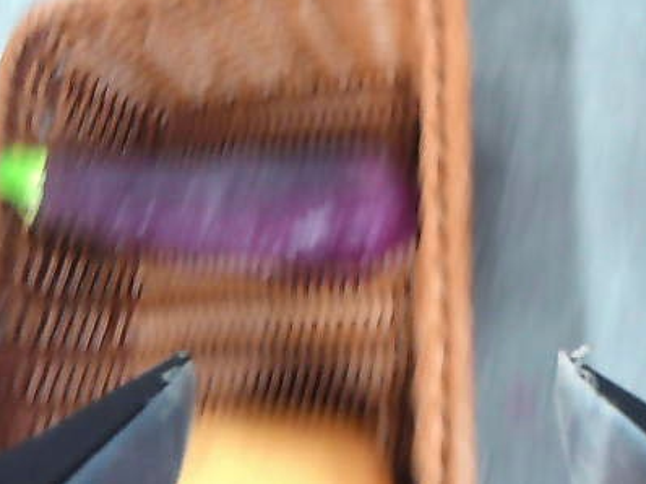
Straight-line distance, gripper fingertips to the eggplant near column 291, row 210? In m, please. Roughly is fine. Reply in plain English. I estimate 0.09 m.
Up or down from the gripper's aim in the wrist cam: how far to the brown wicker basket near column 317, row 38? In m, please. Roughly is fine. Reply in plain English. Around 0.04 m up, I think.
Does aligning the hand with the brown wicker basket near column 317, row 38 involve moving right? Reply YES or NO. NO.
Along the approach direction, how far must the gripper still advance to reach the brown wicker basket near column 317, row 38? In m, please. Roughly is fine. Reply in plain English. Looks like 0.16 m.
